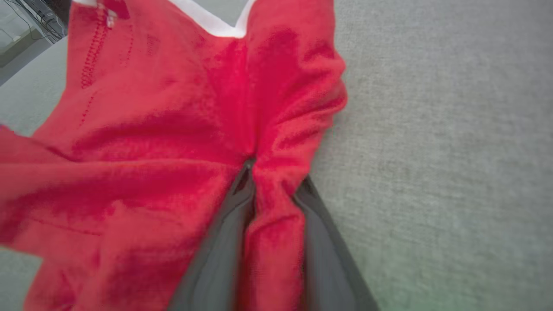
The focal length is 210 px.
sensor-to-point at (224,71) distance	10.5 cm
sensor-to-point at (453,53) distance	11.4 cm
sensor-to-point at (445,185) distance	7.8 cm
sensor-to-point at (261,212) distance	7.7 cm
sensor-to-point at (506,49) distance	10.9 cm
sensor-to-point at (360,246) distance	7.4 cm
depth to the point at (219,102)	9.6 cm
